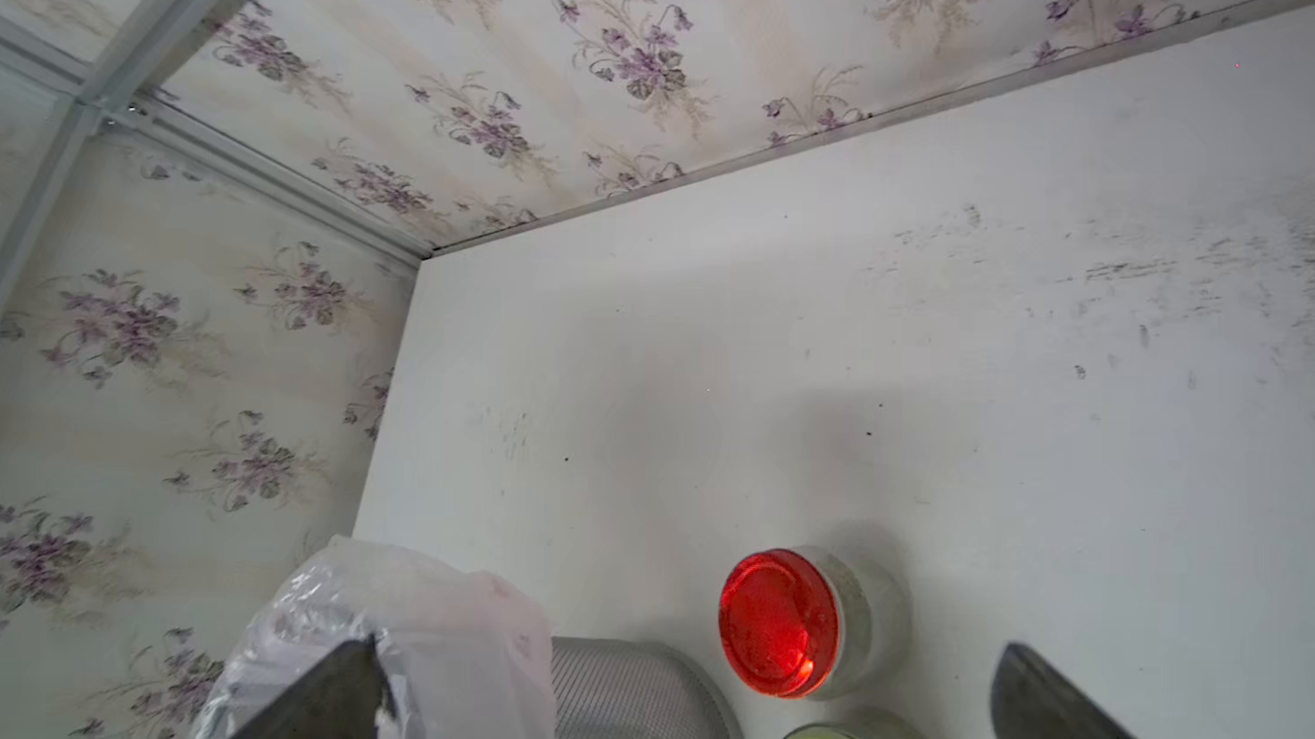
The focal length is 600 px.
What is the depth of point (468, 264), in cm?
81.5
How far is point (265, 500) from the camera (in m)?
0.749
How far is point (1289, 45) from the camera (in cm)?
37.5
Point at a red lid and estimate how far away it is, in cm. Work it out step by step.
Position in the image: (777, 600)
Opposite edges: (719, 623), (839, 623)
Size in pixels = 839 - 719 = 120 px
Physical size ≈ 6.2 cm
Distance from the camera = focal length * physical size / size in pixels = 600 * 6.2 / 120 = 31.0 cm
